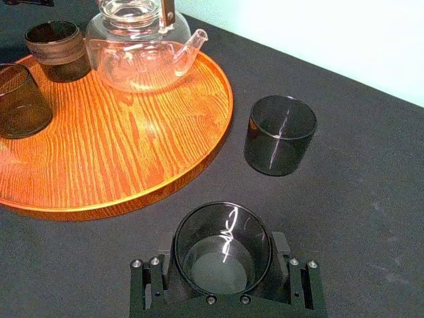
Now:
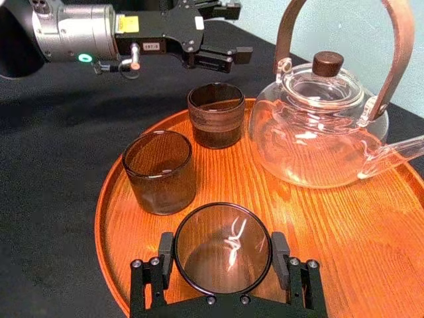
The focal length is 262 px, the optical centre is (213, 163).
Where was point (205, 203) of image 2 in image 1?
[62, 121]
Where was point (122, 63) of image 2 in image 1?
out of view
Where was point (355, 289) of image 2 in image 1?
[176, 144]
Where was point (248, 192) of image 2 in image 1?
[99, 106]
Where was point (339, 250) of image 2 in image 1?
[167, 126]
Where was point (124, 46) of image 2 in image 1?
out of view
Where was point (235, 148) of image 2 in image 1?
[86, 78]
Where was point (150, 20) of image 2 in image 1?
out of view
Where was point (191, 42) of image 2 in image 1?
out of view
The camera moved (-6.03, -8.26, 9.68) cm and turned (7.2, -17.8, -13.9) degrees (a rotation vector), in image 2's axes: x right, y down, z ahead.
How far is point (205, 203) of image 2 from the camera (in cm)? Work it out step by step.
In image 1: (62, 121)
Lens distortion: small
With the camera's turn undone = (62, 121) rotated by (-7.2, 17.8, 13.9) degrees = (166, 135)
Parallax in y = 135 − 203 = -68 px
Pixels from centre = 135 − 163 = -28 px
Depth = (focal length × move down − pixels from centre × move ahead) ÷ parallax = (262 × (-8.26) − (-28) × 9.68) ÷ (-68) = (-2164.12 − (-271.04)) ÷ (-68) = -1893.08 ÷ (-68) = 27.8 cm
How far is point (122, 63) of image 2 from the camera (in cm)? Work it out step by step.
In image 1: out of view, so can't triangulate
Depth by eye ≈ 28.2 cm
